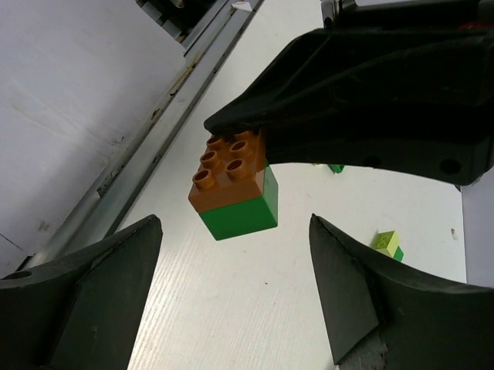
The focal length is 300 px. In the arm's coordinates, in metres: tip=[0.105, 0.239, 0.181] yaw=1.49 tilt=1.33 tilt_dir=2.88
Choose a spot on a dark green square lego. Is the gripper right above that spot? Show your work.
Dark green square lego: pixel (255, 215)
Spot straight below the gripper: (234, 223)
Gap right in the image ~ -0.001 m
Gap up in the image ~ 0.000 m
Image right, in the arm's axes = (cos(yaw), sin(yaw)) = (cos(1.49), sin(1.49)) = (0.081, 0.997)
Image up, in the arm's axes = (-sin(yaw), cos(yaw)) = (-0.997, 0.081)
Move = gap right * image right + gap up * image up = -0.001 * (0.081, 0.997) + 0.000 * (-0.997, 0.081) = (0.000, -0.001) m
New position = tip + move = (0.105, 0.239) + (0.000, -0.001) = (0.105, 0.238) m
Length of the move = sqrt(0.000**2 + (-0.001)**2) = 0.001 m
Lined up (within 0.02 m)? 0.001 < 0.02, so yes
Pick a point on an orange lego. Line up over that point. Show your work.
Orange lego: pixel (228, 177)
Spot straight below the gripper: (234, 223)
Gap right in the image ~ -0.016 m
Gap up in the image ~ 0.014 m
Image right, in the arm's axes = (cos(yaw), sin(yaw)) = (cos(1.49), sin(1.49)) = (0.081, 0.997)
Image up, in the arm's axes = (-sin(yaw), cos(yaw)) = (-0.997, 0.081)
Move = gap right * image right + gap up * image up = -0.016 * (0.081, 0.997) + 0.014 * (-0.997, 0.081) = (-0.015, -0.015) m
New position = tip + move = (0.105, 0.239) + (-0.015, -0.015) = (0.090, 0.224) m
Length of the move = sqrt((-0.015)**2 + (-0.015)**2) = 0.021 m
Lined up to begin with (within 0.02 m)? 0.021 >= 0.02, so no
